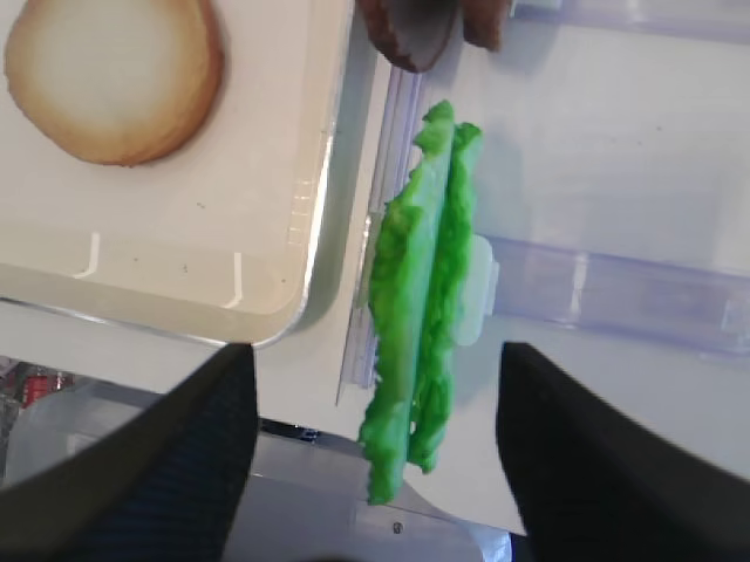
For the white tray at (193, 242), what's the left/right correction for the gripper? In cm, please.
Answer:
Left: 8.6 centimetres
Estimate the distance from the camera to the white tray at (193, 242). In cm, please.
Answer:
27.1 centimetres
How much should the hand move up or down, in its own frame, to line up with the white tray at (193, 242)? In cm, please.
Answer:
Down: 2.3 centimetres
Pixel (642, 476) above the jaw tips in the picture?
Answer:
No
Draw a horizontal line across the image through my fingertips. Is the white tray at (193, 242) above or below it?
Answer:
Above
